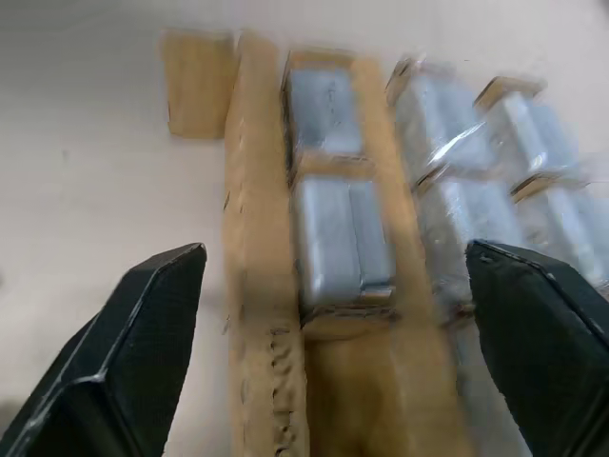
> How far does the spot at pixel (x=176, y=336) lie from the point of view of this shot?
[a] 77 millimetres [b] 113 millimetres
a
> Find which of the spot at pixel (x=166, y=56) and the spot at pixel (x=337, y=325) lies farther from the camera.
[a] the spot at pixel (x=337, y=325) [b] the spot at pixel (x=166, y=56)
b
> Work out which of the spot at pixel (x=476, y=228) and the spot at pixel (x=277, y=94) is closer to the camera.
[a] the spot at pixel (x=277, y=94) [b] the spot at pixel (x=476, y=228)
b
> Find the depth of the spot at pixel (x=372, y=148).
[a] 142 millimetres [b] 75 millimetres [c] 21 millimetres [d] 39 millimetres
a
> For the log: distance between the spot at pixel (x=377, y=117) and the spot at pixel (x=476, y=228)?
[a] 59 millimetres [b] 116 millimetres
a
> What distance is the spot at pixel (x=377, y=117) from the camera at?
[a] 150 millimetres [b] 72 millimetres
a
